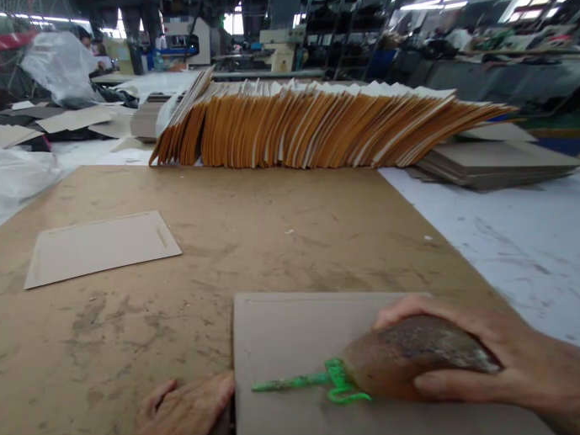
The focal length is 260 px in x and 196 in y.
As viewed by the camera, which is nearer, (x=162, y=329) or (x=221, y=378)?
(x=221, y=378)

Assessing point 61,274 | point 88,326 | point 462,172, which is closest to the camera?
point 88,326

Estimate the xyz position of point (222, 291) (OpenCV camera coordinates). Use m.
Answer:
(-0.086, 0.126, 0.321)

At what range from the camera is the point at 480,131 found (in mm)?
847

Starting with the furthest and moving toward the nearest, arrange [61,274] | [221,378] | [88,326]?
1. [61,274]
2. [88,326]
3. [221,378]

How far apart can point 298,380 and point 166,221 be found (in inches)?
14.05

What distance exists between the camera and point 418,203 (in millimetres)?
602

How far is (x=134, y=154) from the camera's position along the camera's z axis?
2.254 feet

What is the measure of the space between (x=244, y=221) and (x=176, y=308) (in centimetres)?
23.3

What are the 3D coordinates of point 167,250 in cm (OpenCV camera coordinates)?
(-18.4, 6.5, 36.3)

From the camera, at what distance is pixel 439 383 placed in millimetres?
177

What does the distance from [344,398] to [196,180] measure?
0.557m

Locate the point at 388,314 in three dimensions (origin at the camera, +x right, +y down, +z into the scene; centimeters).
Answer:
(7.0, 9.7, 21.9)

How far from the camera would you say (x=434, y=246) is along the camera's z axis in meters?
0.476

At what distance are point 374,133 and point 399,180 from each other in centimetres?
14.6

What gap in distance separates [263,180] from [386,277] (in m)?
0.372

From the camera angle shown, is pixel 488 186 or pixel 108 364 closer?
pixel 108 364

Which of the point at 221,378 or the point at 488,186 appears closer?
the point at 221,378

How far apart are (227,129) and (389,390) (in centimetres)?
60.4

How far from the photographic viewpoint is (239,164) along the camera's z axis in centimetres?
65.8

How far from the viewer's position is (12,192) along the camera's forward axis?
0.364 meters

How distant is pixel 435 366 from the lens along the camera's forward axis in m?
0.180

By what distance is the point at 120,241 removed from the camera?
36.0 cm
